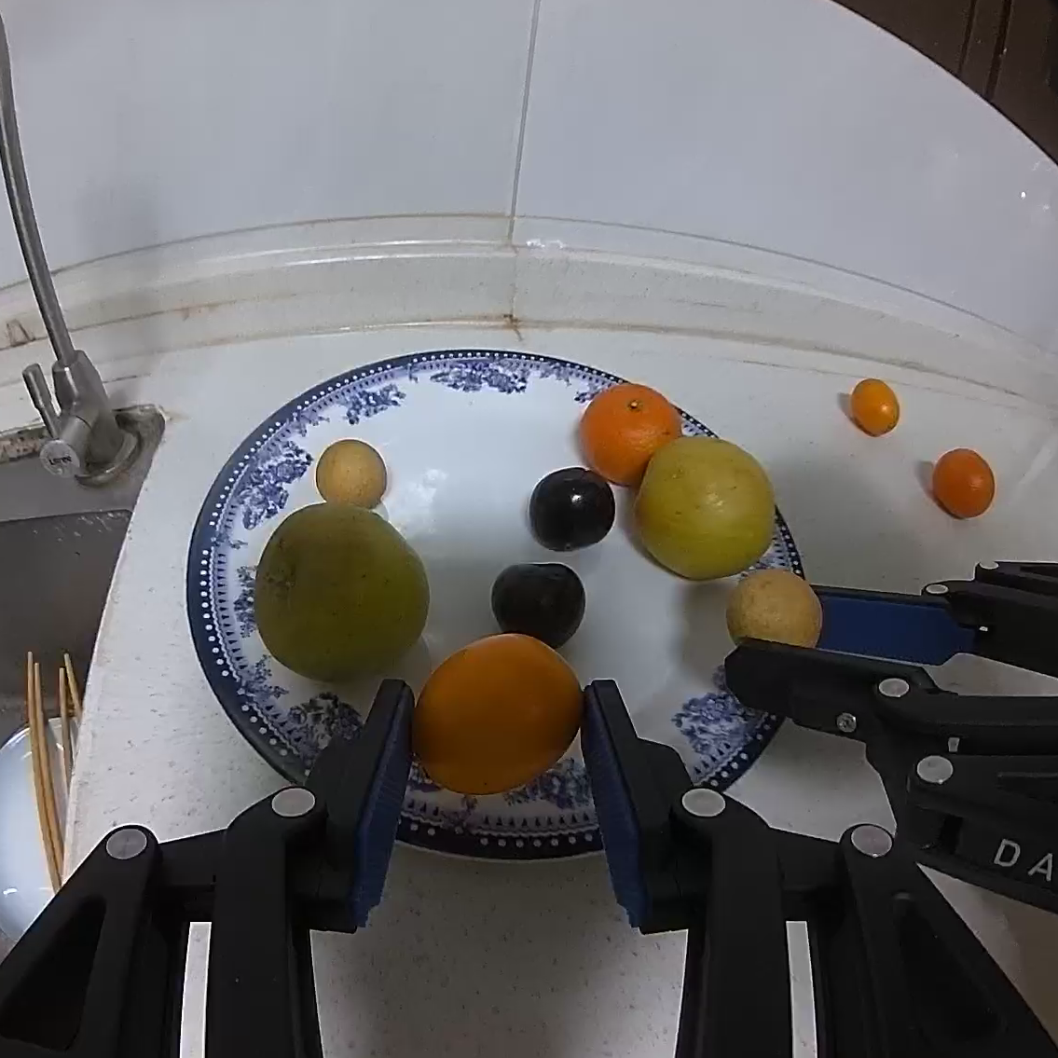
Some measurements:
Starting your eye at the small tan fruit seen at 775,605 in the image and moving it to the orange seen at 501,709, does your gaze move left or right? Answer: left
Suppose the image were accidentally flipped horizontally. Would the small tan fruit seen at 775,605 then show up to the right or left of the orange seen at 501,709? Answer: left
